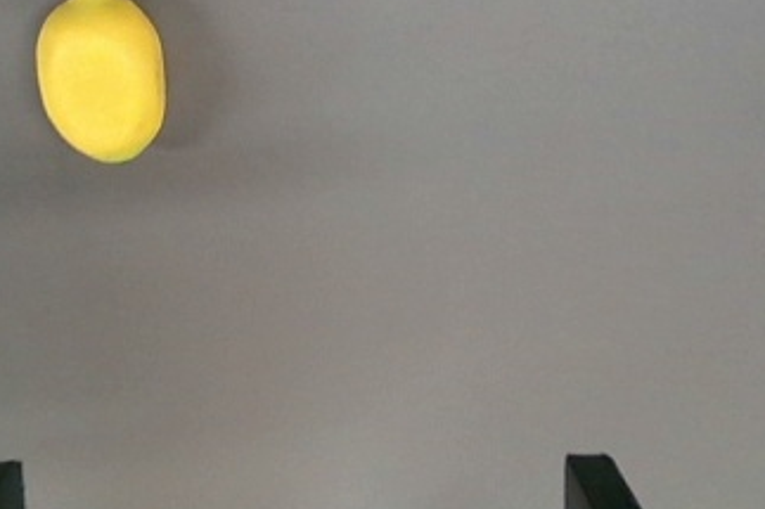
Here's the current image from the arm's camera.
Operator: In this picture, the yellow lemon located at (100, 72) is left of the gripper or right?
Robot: It's left for the yellow lemon located at (100, 72).
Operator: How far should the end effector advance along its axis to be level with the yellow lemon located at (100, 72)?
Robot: Roughly 287 mm.
